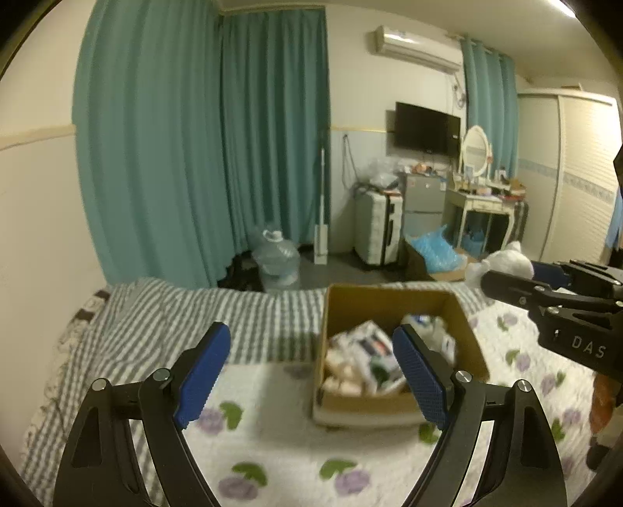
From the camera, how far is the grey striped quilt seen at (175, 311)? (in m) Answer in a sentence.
The camera sees the grey striped quilt seen at (175, 311) at a depth of 0.449 meters.
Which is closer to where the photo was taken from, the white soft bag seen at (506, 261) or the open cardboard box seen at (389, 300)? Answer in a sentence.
In this photo, of the white soft bag seen at (506, 261) and the open cardboard box seen at (389, 300), the one closer to the camera is the white soft bag.
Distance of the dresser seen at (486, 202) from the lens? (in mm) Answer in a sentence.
In this image, the depth of the dresser seen at (486, 202) is roughly 1642 millimeters.
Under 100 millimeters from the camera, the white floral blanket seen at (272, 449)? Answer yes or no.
no
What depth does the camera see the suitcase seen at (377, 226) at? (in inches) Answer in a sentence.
The suitcase seen at (377, 226) has a depth from the camera of 67.7 inches.
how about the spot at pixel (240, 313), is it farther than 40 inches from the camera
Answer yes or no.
no
